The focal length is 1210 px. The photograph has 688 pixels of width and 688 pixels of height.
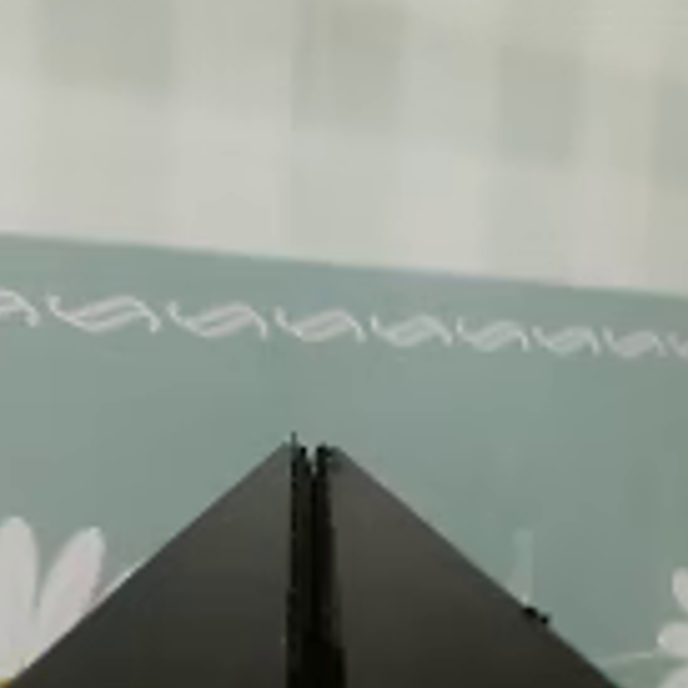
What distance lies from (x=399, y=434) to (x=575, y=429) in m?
0.078

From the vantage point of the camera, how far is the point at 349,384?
36.5 cm

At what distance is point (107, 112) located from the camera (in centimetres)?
31.3

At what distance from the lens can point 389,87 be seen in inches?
14.39

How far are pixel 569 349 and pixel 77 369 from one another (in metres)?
0.180

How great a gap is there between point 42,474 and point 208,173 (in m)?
0.093

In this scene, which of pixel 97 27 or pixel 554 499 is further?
pixel 554 499

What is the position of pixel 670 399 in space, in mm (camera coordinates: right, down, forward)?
(121, 20, 449)

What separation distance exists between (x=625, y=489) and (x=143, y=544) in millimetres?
191

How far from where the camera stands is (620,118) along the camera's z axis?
42.4cm

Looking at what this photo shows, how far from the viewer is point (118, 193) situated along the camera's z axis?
317mm

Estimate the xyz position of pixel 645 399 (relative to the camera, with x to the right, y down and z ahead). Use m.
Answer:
(0.110, 0.020, 0.442)

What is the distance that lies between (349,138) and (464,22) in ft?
0.193

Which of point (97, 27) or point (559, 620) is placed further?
point (559, 620)

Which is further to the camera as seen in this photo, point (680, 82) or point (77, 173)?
point (680, 82)

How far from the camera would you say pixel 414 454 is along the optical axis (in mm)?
381

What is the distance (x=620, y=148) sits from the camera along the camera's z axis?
42.5 centimetres

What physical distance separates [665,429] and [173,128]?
225 millimetres

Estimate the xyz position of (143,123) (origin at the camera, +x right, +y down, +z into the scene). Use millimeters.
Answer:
(-54, -59, 320)

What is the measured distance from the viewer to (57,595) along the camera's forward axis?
1.036ft

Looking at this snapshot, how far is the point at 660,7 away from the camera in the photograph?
431 millimetres
